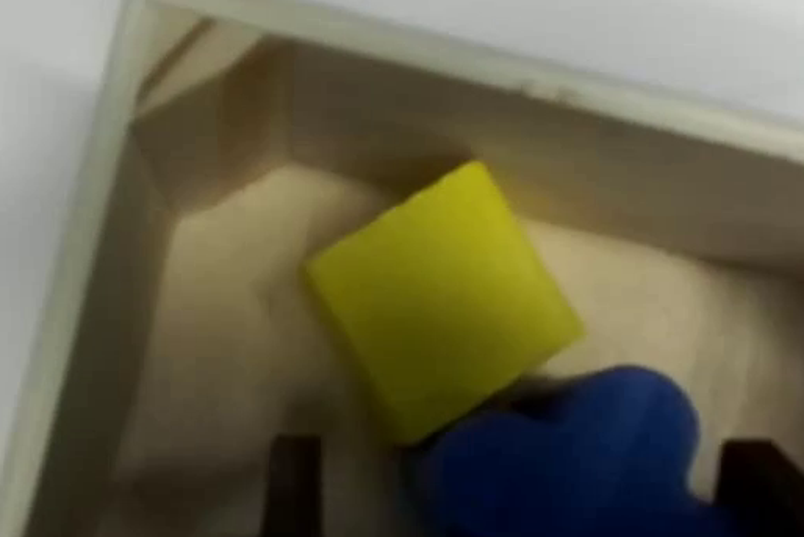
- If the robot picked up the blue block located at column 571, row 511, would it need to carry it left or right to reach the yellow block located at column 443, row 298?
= left
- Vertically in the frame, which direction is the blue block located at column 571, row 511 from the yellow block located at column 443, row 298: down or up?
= down
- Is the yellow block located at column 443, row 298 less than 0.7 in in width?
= no
